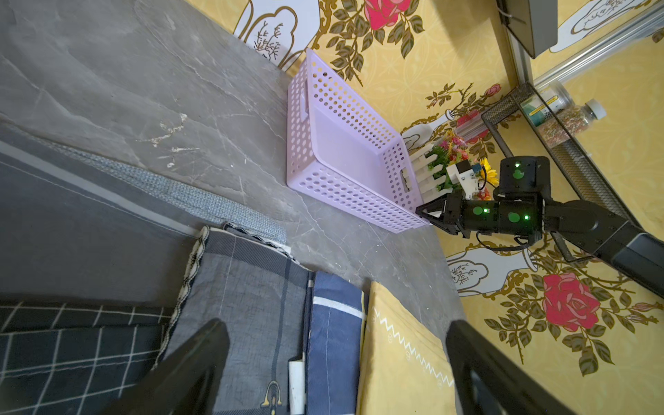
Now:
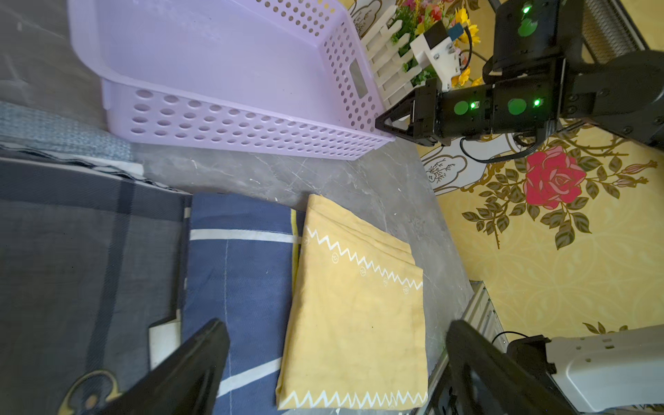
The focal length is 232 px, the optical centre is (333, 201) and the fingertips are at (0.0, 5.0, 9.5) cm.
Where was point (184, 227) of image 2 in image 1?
[308, 293]
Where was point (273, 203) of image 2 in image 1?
[353, 285]
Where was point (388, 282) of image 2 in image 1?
[426, 372]
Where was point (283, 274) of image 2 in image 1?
[355, 343]
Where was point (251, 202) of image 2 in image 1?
[342, 283]
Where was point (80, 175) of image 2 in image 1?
[273, 252]
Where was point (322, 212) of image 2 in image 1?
[382, 297]
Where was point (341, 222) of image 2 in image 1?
[393, 308]
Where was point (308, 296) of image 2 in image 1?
[375, 365]
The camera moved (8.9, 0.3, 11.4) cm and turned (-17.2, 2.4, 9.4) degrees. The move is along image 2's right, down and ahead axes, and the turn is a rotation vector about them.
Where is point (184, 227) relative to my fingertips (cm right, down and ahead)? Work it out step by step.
Match in image 1: (308, 293)
Lens distortion: small
Without the rotation = (308, 293) rotated by (17.2, -2.4, -9.4) degrees = (309, 223)
Parallax in x = 309 - 184 = 125 px
Pixels from centre = 309 - 333 = -24 px
Depth = (focal length × move right - pixels from centre × move ahead) / parallax = (232 × 8.9 - (-24) × 11.4) / 125 = (2064.8 - (-273.6)) / 125 = 2338.4 / 125 = 18.7 cm
Right of the camera ≈ -12.1 cm
Down from the camera ≈ 1.9 cm
Offset = (right, down, depth) - fingertips = (-12.1, 1.9, 18.7) - (0.0, 5.0, 9.5) = (-12.1, -3.1, 9.2) cm
Would closing now pinch that exact spot? no
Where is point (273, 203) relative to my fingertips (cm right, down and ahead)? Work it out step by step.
Match in image 1: (353, 285)
Lens distortion: small
Without the rotation = (353, 285) rotated by (17.2, -2.4, -9.4) degrees = (349, 209)
Parallax in x = 349 - 273 = 76 px
Pixels from centre = 349 - 333 = 16 px
Depth = (focal length × move right - pixels from centre × move ahead) / parallax = (232 × 8.9 - 16 × 11.4) / 76 = (2064.8 - 182.4) / 76 = 1882.4 / 76 = 24.8 cm
Right of the camera = (x - centre x) × depth / focal length = (273 - 333) × 24.8 / 232 = -6.4 cm
Down from the camera = (y - centre y) × depth / focal length = (203 - 201) × 24.8 / 232 = 0.2 cm
Offset = (right, down, depth) - fingertips = (-6.4, 0.2, 24.8) - (0.0, 5.0, 9.5) = (-6.4, -4.8, 15.3) cm
Would closing now pinch that exact spot? no
